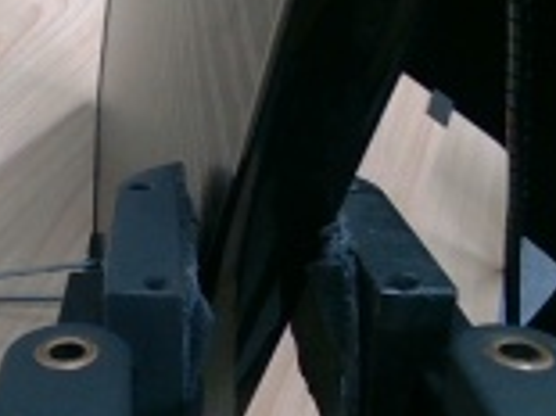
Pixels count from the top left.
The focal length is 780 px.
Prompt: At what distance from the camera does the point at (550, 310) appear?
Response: 65.7 centimeters or so.

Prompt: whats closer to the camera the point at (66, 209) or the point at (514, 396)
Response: Pretty sure it's the point at (514, 396).

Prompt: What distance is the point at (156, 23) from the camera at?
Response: The camera is 20.1 centimeters from the point at (156, 23).

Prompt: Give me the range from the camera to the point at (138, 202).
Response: Maybe 10.4 centimeters.

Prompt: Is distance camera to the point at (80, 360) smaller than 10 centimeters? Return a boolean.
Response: true

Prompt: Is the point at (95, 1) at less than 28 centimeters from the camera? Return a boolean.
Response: false

